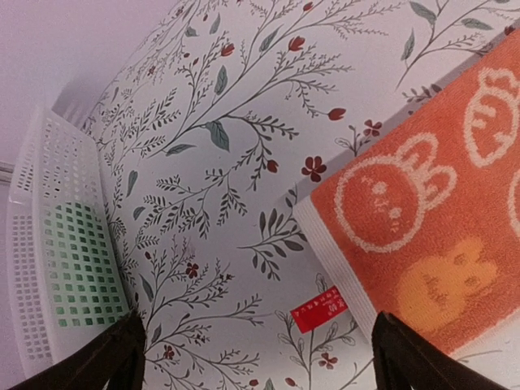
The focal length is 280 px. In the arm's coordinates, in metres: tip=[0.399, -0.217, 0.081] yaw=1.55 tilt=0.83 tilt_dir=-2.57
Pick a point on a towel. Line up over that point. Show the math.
Towel: pixel (412, 229)
Going straight down, the gripper lands at: (312, 305)
Offset right in the image: about 0.054 m
Offset up in the image: about 0.038 m
Image right, in the arm's axes = (cos(yaw), sin(yaw)) = (cos(1.55), sin(1.55)) = (0.021, 1.000)
Image up, in the arm's axes = (-sin(yaw), cos(yaw)) = (-1.000, 0.021)
Move = offset right * image right + offset up * image up = 0.054 * (0.021, 1.000) + 0.038 * (-1.000, 0.021) = (-0.037, 0.055) m
Goal = tip + move = (0.399, -0.217) + (-0.037, 0.055) = (0.362, -0.162) m
Length of the move = sqrt((-0.037)^2 + 0.055^2) = 0.066 m
Lined up before the move (within 0.02 m)? 0.066 >= 0.02, so no
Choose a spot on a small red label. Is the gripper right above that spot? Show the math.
Small red label: pixel (327, 305)
Going straight down, the gripper lands at: (312, 305)
Offset right in the image: about 0.008 m
Offset up in the image: about -0.001 m
Image right, in the arm's axes = (cos(yaw), sin(yaw)) = (cos(1.55), sin(1.55)) = (0.021, 1.000)
Image up, in the arm's axes = (-sin(yaw), cos(yaw)) = (-1.000, 0.021)
Move = offset right * image right + offset up * image up = 0.008 * (0.021, 1.000) + (-0.001) * (-1.000, 0.021) = (0.001, 0.008) m
Goal = tip + move = (0.399, -0.217) + (0.001, 0.008) = (0.400, -0.209) m
Length of the move = sqrt(0.001^2 + 0.008^2) = 0.008 m
Lined up (within 0.02 m)? 0.008 < 0.02, so yes
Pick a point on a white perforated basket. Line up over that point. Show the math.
White perforated basket: pixel (66, 288)
Going straight down, the gripper lands at: (312, 305)
Offset right in the image: about -0.192 m
Offset up in the image: about -0.011 m, after correcting for the viewing angle (in raw pixels, the point is above the landing spot)
Image right, in the arm's axes = (cos(yaw), sin(yaw)) = (cos(1.55), sin(1.55)) = (0.021, 1.000)
Image up, in the arm's axes = (-sin(yaw), cos(yaw)) = (-1.000, 0.021)
Move = offset right * image right + offset up * image up = -0.192 * (0.021, 1.000) + (-0.011) * (-1.000, 0.021) = (0.007, -0.192) m
Goal = tip + move = (0.399, -0.217) + (0.007, -0.192) = (0.406, -0.409) m
Length of the move = sqrt(0.007^2 + (-0.192)^2) = 0.192 m
Lined up before the move (within 0.02 m)? 0.192 >= 0.02, so no
